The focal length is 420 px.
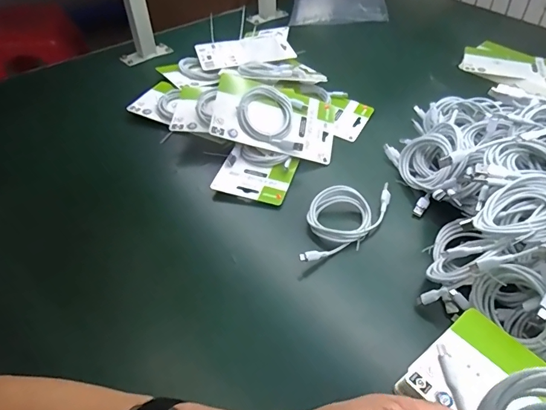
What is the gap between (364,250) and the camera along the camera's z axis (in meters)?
0.503

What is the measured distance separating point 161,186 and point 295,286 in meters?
0.252

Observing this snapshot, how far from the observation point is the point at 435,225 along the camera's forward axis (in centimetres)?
52.5

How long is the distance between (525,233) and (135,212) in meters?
0.479

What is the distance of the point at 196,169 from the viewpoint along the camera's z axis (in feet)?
2.013

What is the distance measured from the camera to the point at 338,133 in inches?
25.22

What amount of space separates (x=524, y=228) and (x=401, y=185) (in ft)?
0.685

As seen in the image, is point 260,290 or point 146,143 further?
point 146,143

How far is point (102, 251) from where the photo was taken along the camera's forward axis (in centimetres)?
57.5

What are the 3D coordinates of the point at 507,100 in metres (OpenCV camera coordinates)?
(0.308, -0.138, 0.530)

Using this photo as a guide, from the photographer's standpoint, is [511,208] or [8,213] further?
[8,213]

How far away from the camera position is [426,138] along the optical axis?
0.568m

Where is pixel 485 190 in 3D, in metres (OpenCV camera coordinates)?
(0.244, -0.017, 0.464)

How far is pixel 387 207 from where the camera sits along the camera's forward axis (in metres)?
0.544

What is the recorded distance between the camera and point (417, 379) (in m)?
0.340

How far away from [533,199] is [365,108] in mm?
343

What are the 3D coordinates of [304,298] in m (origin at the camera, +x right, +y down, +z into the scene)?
(0.036, 0.108, 0.481)

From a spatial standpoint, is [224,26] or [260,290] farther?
[224,26]

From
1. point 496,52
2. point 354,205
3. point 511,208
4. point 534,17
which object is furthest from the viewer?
point 534,17

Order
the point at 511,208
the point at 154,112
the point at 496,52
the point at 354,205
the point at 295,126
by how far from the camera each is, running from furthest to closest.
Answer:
the point at 496,52, the point at 154,112, the point at 295,126, the point at 354,205, the point at 511,208

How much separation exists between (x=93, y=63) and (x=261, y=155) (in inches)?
18.00

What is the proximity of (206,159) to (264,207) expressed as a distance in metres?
0.126

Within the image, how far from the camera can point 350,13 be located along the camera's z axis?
38.16 inches
